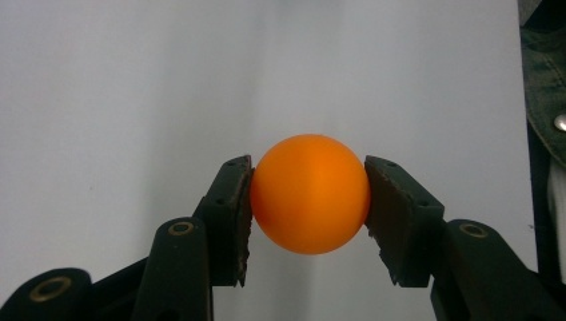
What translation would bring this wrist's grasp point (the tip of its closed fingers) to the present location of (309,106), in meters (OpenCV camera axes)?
(0.007, -0.042, 0.070)

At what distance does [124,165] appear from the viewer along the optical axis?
0.193m

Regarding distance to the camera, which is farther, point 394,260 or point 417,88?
point 417,88

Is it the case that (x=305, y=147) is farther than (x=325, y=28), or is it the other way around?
(x=325, y=28)

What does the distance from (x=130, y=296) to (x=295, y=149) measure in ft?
0.175

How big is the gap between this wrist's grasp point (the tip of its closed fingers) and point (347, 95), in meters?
0.089

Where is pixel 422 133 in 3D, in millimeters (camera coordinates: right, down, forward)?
(83, -16, 172)

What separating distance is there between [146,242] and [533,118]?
1.054ft

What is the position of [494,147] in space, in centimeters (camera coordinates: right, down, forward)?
(12.1, -0.7, 16.5)

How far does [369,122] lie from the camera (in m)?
0.177

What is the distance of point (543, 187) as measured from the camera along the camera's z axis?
0.829 feet

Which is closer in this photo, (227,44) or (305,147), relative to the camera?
(305,147)

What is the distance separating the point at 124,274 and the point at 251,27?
0.588ft

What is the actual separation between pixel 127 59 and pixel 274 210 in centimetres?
18.8

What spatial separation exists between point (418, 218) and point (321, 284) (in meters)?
0.115

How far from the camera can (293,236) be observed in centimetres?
7.8

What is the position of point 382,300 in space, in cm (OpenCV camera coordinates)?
(5.5, 7.8, 16.1)

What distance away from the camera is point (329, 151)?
8.3 centimetres

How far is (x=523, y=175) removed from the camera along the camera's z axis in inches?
6.30

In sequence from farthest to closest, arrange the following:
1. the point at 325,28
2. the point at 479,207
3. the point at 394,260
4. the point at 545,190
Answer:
the point at 545,190 → the point at 325,28 → the point at 479,207 → the point at 394,260

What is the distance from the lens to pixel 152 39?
20.7 centimetres

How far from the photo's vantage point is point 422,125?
172mm

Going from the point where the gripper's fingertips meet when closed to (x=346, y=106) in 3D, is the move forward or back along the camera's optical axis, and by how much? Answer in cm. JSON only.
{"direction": "forward", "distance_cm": 6.7}

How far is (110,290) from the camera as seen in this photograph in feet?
0.195

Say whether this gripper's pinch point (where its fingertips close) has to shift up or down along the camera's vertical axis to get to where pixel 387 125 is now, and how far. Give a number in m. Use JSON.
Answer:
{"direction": "up", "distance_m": 0.029}

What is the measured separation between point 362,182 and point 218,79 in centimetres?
14.3

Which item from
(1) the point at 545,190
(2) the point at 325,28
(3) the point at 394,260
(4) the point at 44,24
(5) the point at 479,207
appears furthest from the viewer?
(1) the point at 545,190
